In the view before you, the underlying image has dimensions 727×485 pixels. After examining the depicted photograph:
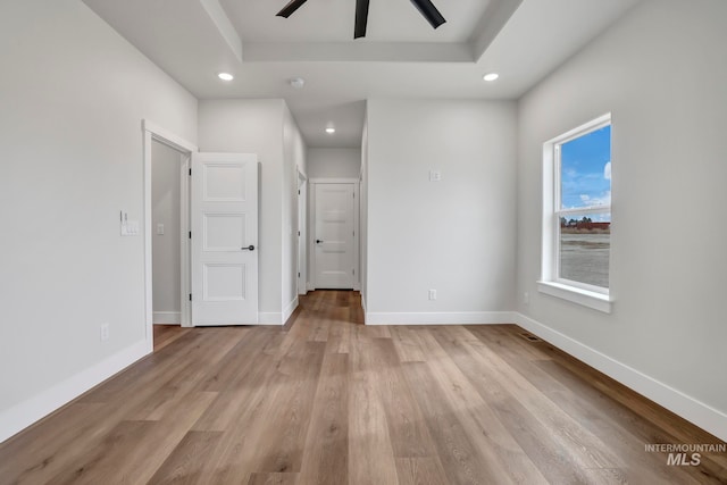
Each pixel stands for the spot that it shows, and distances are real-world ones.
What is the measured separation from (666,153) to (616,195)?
42cm

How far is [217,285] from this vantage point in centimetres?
364

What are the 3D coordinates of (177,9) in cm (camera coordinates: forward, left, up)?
(222, 127, 160)

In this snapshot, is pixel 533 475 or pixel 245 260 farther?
pixel 245 260

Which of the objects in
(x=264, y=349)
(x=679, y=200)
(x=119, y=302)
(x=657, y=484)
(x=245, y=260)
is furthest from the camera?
(x=245, y=260)

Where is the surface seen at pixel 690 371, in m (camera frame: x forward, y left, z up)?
(1.84, -1.86, -0.74)

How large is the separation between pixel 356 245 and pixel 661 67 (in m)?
4.67

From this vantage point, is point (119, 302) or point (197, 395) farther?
point (119, 302)

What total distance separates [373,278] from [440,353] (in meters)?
1.18

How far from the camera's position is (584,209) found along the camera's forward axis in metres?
2.82

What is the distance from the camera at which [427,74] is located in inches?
124

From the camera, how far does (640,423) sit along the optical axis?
1.81 metres

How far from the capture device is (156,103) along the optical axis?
2.94 meters

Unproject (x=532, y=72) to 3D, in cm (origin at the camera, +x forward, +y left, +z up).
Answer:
(309, -161, 163)

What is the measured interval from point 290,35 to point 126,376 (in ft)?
9.99

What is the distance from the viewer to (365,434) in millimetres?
1692

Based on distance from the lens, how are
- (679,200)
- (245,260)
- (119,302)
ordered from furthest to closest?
(245,260) → (119,302) → (679,200)

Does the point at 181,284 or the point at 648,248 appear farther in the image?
the point at 181,284

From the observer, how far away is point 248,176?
3.60 m

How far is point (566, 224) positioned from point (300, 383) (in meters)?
2.81

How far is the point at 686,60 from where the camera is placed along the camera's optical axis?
6.13 ft

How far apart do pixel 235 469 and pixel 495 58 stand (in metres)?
3.45

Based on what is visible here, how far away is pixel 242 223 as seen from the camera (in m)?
3.63
